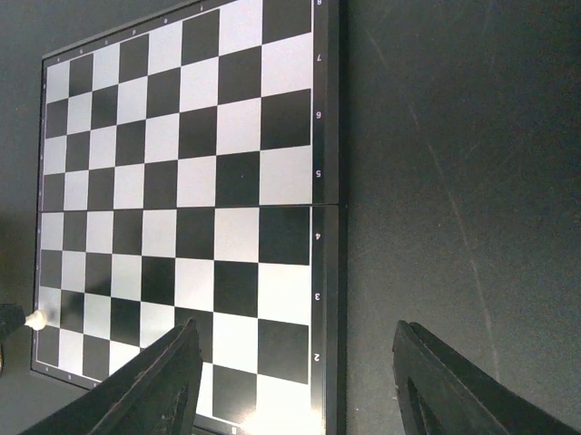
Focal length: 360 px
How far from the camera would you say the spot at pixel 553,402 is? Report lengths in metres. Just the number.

0.151

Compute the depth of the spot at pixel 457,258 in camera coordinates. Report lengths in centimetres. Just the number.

17.0

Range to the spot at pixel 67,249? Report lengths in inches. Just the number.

11.2

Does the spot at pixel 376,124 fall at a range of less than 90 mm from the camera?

No.

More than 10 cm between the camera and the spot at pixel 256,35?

Yes.

